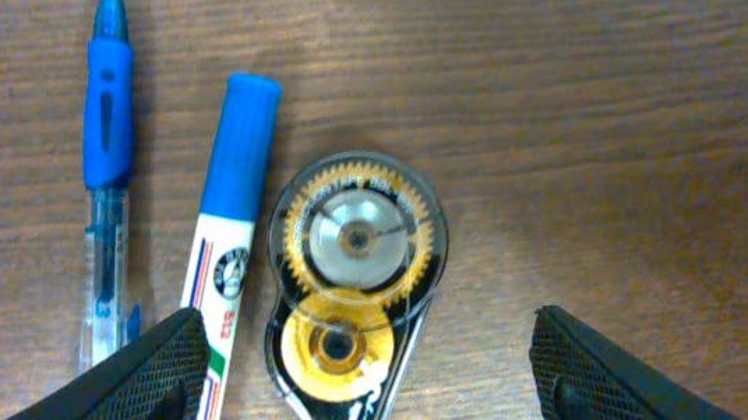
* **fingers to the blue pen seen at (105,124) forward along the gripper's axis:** 42 millimeters
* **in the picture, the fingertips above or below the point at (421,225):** below
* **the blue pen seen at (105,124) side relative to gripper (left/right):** left
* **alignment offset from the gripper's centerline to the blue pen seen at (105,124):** 71 millimeters to the left / 30 millimeters up
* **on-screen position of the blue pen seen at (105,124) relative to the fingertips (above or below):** above
